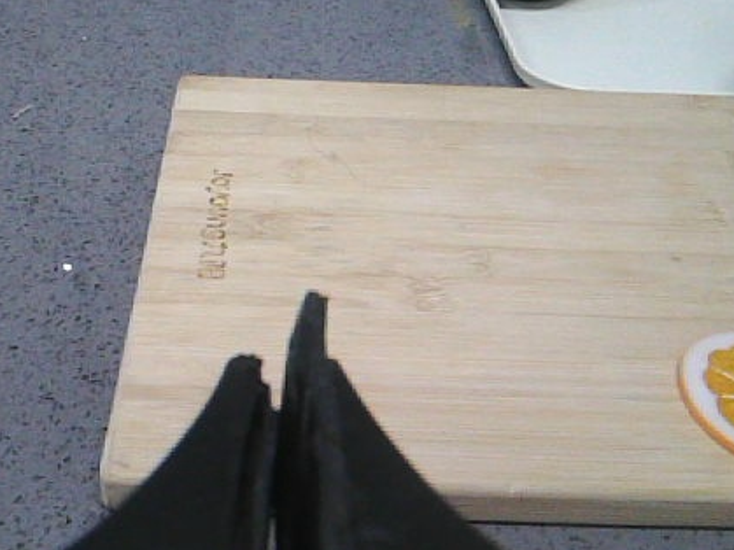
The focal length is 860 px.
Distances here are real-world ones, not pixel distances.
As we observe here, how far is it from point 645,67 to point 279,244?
0.284 m

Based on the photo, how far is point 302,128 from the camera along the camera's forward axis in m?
0.393

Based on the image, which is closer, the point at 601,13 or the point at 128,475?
the point at 128,475

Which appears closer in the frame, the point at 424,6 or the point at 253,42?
the point at 253,42

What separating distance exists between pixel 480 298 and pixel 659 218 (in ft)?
0.323

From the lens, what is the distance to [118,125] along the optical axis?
0.411 m

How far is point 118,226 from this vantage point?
35.3 cm

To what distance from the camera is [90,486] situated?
25.9 cm

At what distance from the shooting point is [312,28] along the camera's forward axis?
1.680 feet

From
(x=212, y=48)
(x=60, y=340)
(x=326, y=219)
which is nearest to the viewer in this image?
(x=60, y=340)

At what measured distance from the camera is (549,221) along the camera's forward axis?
359mm

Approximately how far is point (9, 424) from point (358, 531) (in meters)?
0.228

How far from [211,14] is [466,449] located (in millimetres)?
348

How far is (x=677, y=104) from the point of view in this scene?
17.45 inches

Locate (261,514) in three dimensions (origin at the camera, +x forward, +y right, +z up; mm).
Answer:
(95, -12, -26)

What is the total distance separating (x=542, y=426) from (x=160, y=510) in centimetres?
21.4

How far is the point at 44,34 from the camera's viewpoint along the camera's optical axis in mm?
477

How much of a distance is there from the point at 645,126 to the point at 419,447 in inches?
9.15

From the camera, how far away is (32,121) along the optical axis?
1.334ft

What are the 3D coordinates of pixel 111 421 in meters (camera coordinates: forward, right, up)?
(0.258, -0.077, -0.044)

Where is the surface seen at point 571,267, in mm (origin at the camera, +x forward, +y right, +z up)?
(338, 78, 3)

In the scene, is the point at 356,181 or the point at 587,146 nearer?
the point at 356,181

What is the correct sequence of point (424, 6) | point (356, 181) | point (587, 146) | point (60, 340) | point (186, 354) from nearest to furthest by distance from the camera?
point (186, 354) → point (60, 340) → point (356, 181) → point (587, 146) → point (424, 6)
